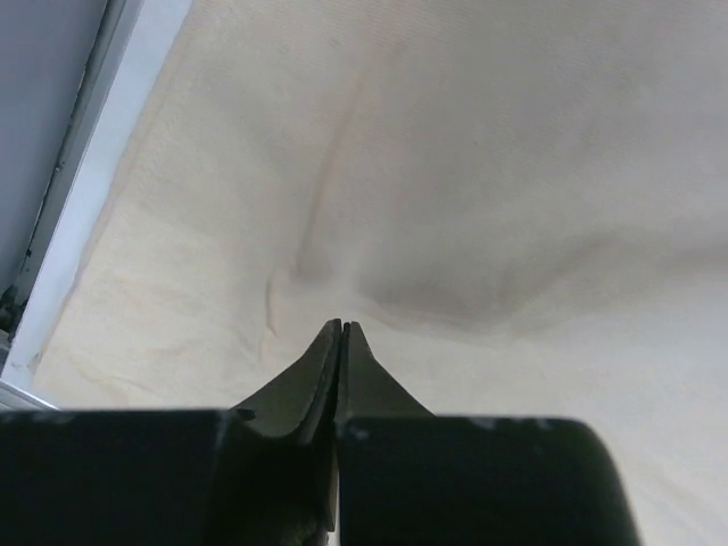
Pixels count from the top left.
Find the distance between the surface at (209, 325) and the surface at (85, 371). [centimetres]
9.8 cm.
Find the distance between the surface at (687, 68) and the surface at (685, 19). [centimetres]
1.0 cm.
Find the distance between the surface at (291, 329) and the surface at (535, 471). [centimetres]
15.9 cm.
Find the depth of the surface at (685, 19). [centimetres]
8.9 cm.
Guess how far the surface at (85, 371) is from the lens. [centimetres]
23.9 cm.
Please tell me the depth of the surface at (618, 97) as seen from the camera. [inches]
4.0 in.
